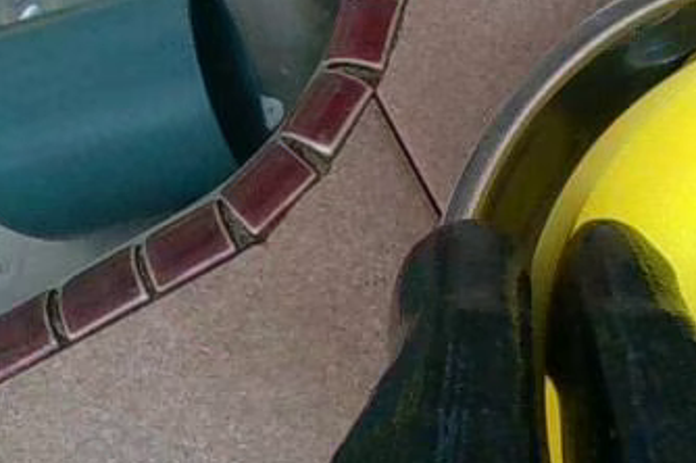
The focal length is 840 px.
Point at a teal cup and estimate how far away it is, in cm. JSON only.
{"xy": [94, 115], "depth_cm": 25.1}
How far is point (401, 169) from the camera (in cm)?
16.4
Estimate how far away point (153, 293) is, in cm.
16.4
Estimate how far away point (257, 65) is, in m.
0.32
